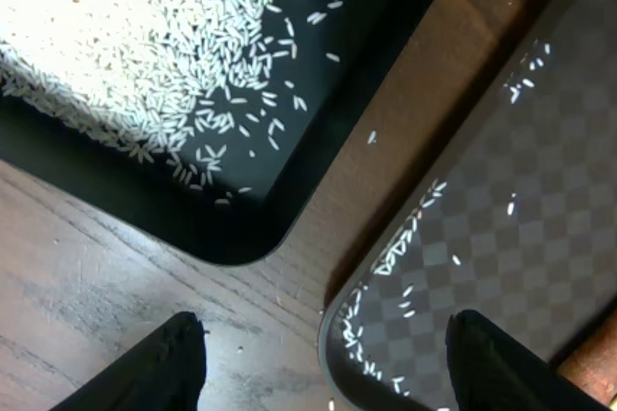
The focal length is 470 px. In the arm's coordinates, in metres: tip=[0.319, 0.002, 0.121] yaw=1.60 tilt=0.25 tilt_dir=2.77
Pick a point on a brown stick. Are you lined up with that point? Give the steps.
Brown stick: pixel (601, 365)
Spot straight below the gripper: (296, 204)
Gap right in the image ≈ 0.151 m
Gap up in the image ≈ -0.089 m
Image right, in the arm's axes = (cos(yaw), sin(yaw)) = (cos(1.60), sin(1.60)) = (-0.029, 1.000)
Image up, in the arm's axes = (-sin(yaw), cos(yaw)) = (-1.000, -0.029)
Move = gap right · image right + gap up · image up = 0.151 · (-0.029, 1.000) + (-0.089) · (-1.000, -0.029) = (0.085, 0.154) m
New position = tip + move = (0.319, 0.002) + (0.085, 0.154) = (0.404, 0.156) m
Length of the move = √(0.085² + 0.154²) = 0.176 m
Lined up (within 0.02 m)? 0.176 ≥ 0.02, so no
